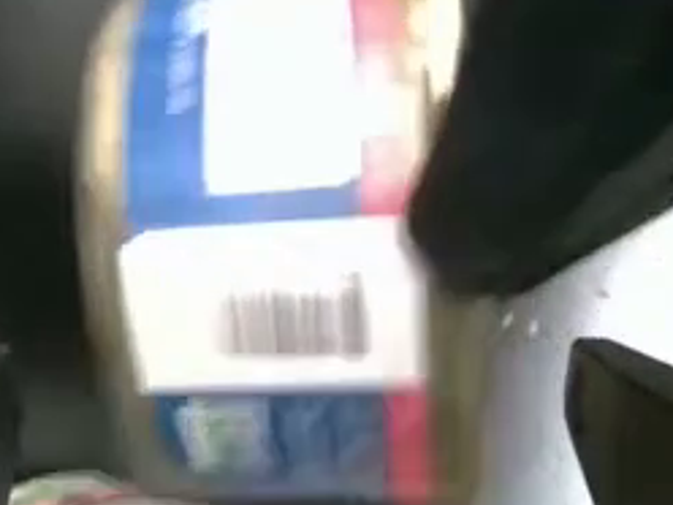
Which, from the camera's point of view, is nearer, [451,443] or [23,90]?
[451,443]

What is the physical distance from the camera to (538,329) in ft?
0.883

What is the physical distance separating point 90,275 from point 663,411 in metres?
0.064

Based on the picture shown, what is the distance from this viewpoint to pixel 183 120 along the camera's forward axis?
10.0cm

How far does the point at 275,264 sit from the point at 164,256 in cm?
1.3

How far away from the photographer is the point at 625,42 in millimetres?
76

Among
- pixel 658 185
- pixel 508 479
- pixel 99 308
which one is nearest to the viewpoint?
pixel 658 185

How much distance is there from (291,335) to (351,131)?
0.078 ft

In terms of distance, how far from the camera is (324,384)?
10.2cm

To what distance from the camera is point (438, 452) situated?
4.27 inches

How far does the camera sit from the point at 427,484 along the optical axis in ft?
0.369

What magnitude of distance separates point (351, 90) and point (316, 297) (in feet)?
0.076

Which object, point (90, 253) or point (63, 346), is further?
point (63, 346)

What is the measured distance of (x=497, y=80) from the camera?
8.5cm

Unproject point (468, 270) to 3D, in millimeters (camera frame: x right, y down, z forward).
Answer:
(13, 2, 94)

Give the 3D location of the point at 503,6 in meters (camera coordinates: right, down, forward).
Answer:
(0.015, -0.022, 0.083)

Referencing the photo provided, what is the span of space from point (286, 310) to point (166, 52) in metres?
0.034

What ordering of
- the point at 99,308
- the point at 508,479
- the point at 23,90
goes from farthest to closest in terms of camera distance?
the point at 508,479
the point at 23,90
the point at 99,308

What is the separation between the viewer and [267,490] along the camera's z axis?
0.117m

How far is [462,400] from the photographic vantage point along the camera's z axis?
0.344ft

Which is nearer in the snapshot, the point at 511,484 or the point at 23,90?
the point at 23,90

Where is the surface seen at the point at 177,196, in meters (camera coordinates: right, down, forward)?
(-0.018, -0.006, 0.099)

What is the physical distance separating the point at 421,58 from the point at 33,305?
106 millimetres
